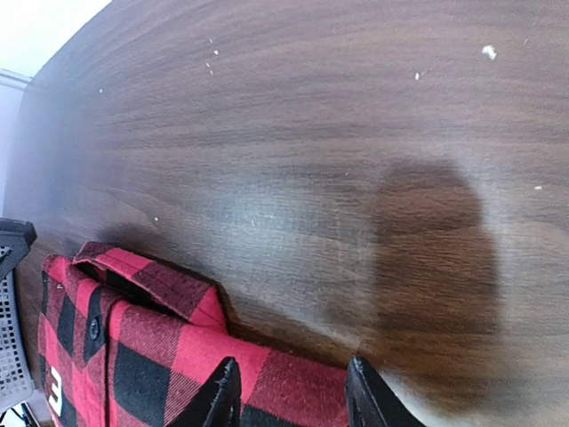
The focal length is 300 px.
Who's closer to the camera, the surface at (210, 229) or the surface at (440, 242)? Answer in a sentence.
That would be the surface at (440, 242).
depth from camera for the surface at (144, 382)
Answer in millimetres. Answer in a sentence.
I'd estimate 117mm.
How much distance lies between the surface at (238, 171) and the surface at (254, 188), point to point? Answer in millimetres. Tell me briefly.
12mm or so.
Which is closest to the camera between the surface at (512, 299) and the surface at (55, 70)? Answer in a sentence.
That's the surface at (512, 299).
